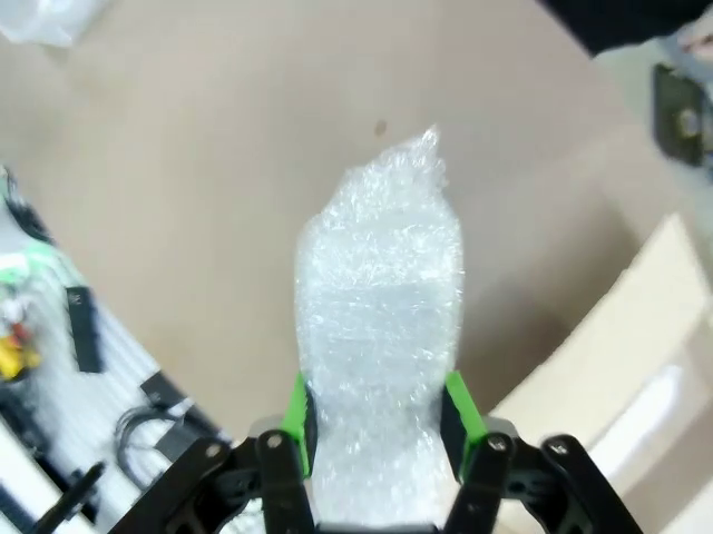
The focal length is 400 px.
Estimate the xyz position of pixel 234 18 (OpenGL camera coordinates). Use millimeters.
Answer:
(-132, 278, -360)

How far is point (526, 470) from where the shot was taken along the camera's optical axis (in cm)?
8.9

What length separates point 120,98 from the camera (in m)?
0.377

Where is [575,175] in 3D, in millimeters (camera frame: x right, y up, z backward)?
(233, 107, -378)

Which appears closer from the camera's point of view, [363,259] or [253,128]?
[363,259]

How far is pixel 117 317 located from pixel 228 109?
270mm

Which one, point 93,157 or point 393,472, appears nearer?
point 393,472

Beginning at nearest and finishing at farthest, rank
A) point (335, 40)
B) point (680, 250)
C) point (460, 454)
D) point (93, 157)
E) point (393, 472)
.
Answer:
point (460, 454)
point (393, 472)
point (680, 250)
point (335, 40)
point (93, 157)

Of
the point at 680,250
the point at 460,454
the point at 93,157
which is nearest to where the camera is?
the point at 460,454

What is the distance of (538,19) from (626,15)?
0.148 meters

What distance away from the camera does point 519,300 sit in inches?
15.76

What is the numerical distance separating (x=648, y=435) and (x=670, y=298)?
277 millimetres

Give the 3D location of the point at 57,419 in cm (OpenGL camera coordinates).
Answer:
(-59.1, -28.5, -60.4)

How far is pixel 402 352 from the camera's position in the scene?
0.122m

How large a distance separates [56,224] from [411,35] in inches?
18.49

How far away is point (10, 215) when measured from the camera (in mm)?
509

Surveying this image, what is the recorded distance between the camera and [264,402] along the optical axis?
0.425m

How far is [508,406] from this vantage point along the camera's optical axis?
284 mm

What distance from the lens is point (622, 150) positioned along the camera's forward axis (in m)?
0.370

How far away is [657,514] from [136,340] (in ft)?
2.328

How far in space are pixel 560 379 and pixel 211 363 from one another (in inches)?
13.81

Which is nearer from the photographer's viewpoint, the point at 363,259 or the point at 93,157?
the point at 363,259

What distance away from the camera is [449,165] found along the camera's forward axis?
0.381 metres
